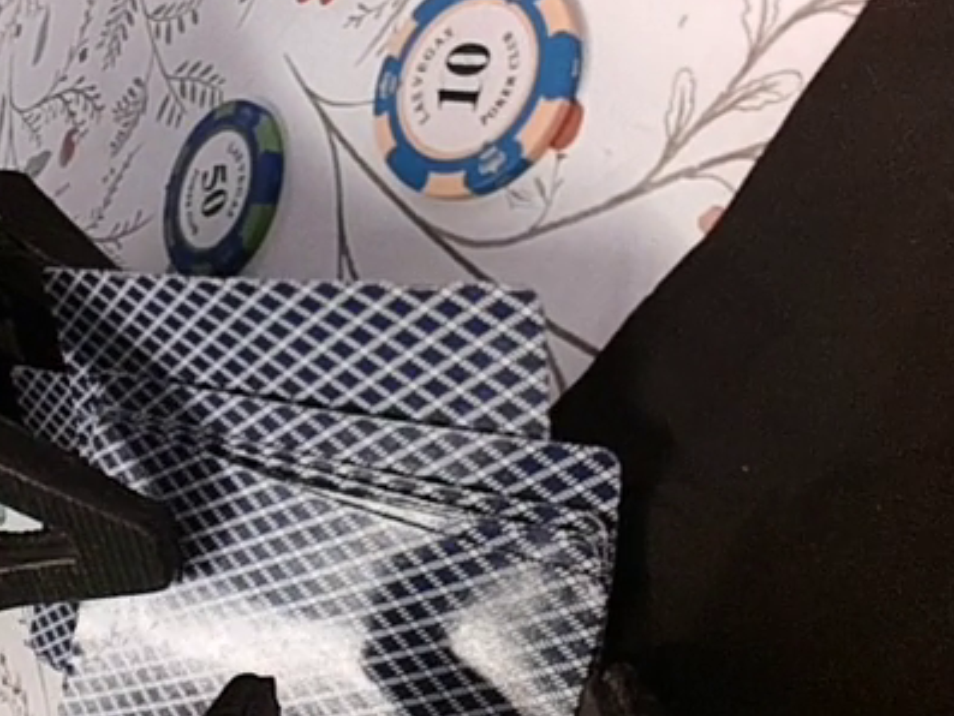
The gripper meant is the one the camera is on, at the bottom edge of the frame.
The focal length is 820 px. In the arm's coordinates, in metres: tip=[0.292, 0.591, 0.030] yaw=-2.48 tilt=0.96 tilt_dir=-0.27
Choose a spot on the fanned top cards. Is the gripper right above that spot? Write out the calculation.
Fanned top cards: pixel (344, 510)
Spot straight below the gripper: (473, 696)
Error right in the image ≈ -0.015 m
Error up in the image ≈ 0.026 m
Image right, in the arm's axes = (cos(yaw), sin(yaw)) = (cos(-2.48), sin(-2.48)) = (-0.789, -0.614)
Image up, in the arm's axes = (-sin(yaw), cos(yaw)) = (0.614, -0.789)
Move = error right × image right + error up × image up = -0.015 × (-0.789, -0.614) + 0.026 × (0.614, -0.789) = (0.028, -0.011) m
Target = tip + move = (0.292, 0.591) + (0.028, -0.011) = (0.320, 0.580) m
Length of the move = √(0.028² + (-0.011)²) = 0.030 m
Lined up (within 0.02 m)? 0.030 ≥ 0.02, so no
